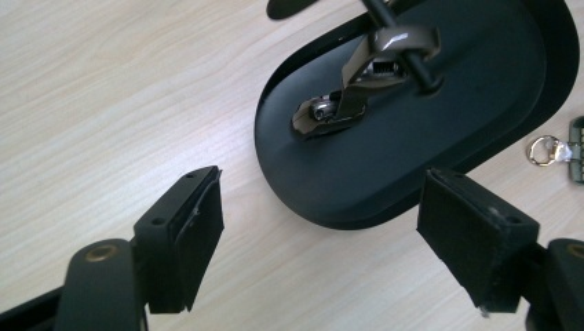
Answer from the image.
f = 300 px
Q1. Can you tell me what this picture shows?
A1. A black gripper's two fingers reach over a pale wood-grain surface toward a dark tray with a shiny metallic object over it, and a small metal ring is off to the right.

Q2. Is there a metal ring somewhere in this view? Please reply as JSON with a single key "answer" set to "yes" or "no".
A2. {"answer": "yes"}

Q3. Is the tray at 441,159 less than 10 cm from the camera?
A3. nope

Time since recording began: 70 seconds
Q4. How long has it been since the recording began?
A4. It has been 70 seconds since the recording began.

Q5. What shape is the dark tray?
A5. The tray is a long oval with rounded ends.

